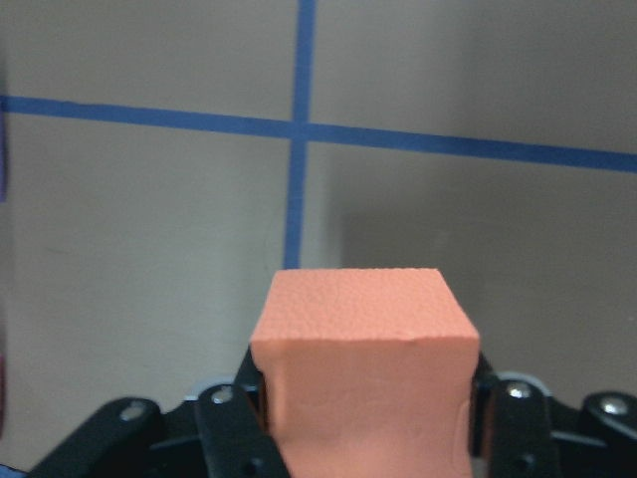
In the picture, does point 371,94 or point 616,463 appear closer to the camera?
point 616,463

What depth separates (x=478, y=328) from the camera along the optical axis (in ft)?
0.858

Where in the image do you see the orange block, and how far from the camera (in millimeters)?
[363,368], 130 millimeters

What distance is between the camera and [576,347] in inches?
10.14

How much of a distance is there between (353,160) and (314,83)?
0.047 metres

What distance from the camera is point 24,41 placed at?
0.873 ft

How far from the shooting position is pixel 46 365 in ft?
0.949

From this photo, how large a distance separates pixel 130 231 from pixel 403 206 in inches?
6.27

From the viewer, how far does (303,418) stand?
13.2 cm

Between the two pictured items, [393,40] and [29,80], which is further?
[29,80]

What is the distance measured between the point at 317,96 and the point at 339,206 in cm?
6.2

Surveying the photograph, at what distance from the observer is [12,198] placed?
0.914 feet

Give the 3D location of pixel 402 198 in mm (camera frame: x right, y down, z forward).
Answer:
(42, -21, 257)

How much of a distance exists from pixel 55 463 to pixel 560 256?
246 millimetres

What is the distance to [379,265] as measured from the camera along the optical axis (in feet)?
0.862

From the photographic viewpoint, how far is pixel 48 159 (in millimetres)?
274

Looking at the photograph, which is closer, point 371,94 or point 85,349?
point 371,94

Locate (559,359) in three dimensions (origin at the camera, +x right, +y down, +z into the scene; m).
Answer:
(0.130, 0.068, 0.259)
